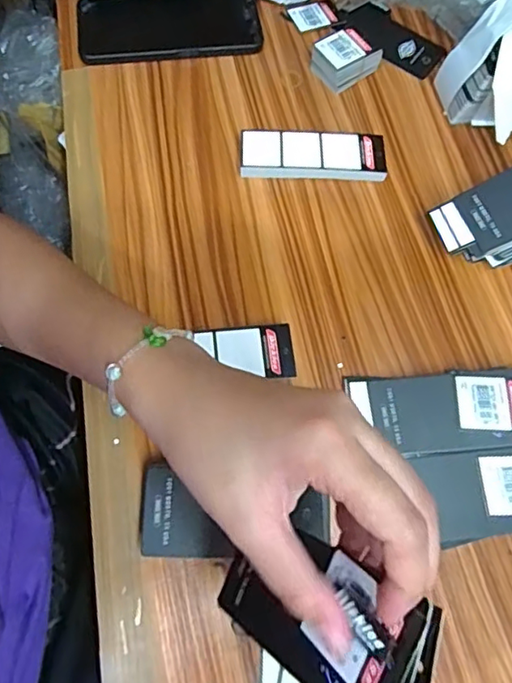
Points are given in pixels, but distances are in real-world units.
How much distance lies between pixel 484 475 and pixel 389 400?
7.3cm

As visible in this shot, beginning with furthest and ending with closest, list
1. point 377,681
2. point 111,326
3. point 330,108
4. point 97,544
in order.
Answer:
point 330,108
point 97,544
point 111,326
point 377,681

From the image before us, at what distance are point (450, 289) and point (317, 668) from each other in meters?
0.29

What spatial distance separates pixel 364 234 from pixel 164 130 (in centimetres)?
19.5

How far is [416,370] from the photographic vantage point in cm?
40.9

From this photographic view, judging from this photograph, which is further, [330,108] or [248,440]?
[330,108]

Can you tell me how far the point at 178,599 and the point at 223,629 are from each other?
0.03m

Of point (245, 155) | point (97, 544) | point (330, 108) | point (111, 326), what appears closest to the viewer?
point (111, 326)

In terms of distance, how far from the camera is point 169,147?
0.45 metres

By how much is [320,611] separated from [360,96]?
0.42m

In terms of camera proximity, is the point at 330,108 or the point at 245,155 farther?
the point at 330,108

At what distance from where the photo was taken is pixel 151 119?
45.3 centimetres

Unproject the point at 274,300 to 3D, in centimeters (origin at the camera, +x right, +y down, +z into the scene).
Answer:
(1.3, -3.5, 42.0)

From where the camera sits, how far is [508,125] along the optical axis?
419 mm

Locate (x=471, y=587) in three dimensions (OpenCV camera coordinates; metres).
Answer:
(0.132, 0.146, 0.384)

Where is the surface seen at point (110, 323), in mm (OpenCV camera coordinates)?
(-74, -12, 274)

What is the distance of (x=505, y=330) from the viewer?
1.412ft

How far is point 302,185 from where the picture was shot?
451 mm

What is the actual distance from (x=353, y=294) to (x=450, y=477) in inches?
5.45

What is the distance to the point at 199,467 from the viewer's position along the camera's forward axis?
230 millimetres

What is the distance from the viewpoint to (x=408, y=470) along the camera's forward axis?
0.733 feet

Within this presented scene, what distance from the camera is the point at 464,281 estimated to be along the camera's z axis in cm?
44.0
